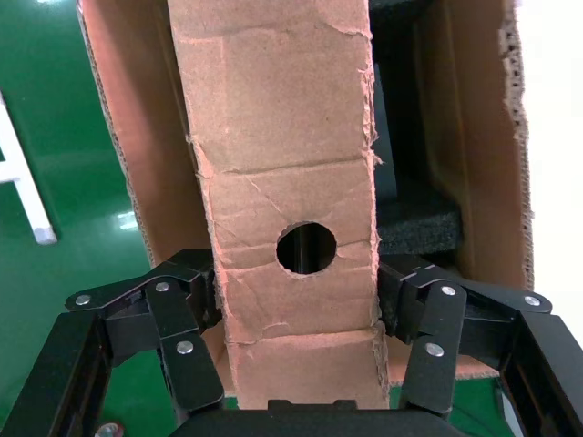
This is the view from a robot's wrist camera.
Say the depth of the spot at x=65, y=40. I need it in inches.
Somewhere near 44.0 inches.

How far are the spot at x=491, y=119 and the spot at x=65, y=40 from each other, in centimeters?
I get 123.4 centimeters.

